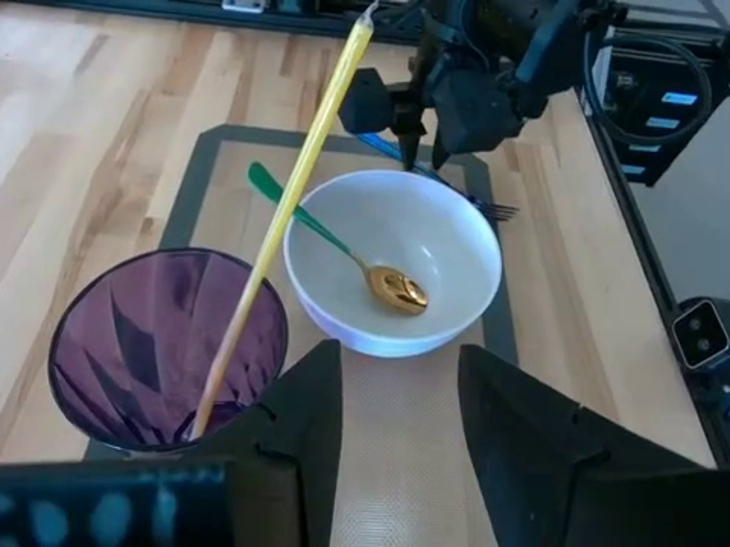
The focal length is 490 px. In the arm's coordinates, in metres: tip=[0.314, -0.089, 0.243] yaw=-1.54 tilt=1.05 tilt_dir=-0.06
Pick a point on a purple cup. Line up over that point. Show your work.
Purple cup: at (168, 350)
Going straight down, the gripper lands: below the image
Gap right in the image ~ -0.097 m
Gap up in the image ~ 0.090 m
Image right, in the arm's axes = (cos(yaw), sin(yaw)) = (cos(-1.54), sin(-1.54)) = (0.031, -1.000)
Image up, in the arm's axes = (-sin(yaw), cos(yaw)) = (1.000, 0.031)
Move = gap right * image right + gap up * image up = -0.097 * (0.031, -1.000) + 0.090 * (1.000, 0.031) = (0.087, 0.100) m
Goal = tip + move = (0.314, -0.089) + (0.087, 0.100) = (0.401, 0.011) m
Distance to move = sqrt(0.087**2 + 0.100**2) = 0.133 m
Lined up before the move (within 0.02 m)? 0.133 >= 0.02, so no
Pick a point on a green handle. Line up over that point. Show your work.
Green handle: at (311, 222)
Going straight down, the gripper lands: below the image
Gap right in the image ~ -0.024 m
Gap up in the image ~ 0.218 m
Image right, in the arm's axes = (cos(yaw), sin(yaw)) = (cos(-1.54), sin(-1.54)) = (0.031, -1.000)
Image up, in the arm's axes = (-sin(yaw), cos(yaw)) = (1.000, 0.031)
Move = gap right * image right + gap up * image up = -0.024 * (0.031, -1.000) + 0.218 * (1.000, 0.031) = (0.217, 0.031) m
Goal = tip + move = (0.314, -0.089) + (0.217, 0.031) = (0.531, -0.058) m
Distance to move = sqrt(0.217**2 + 0.031**2) = 0.219 m
Lined up before the move (within 0.02 m)? 0.219 >= 0.02, so no
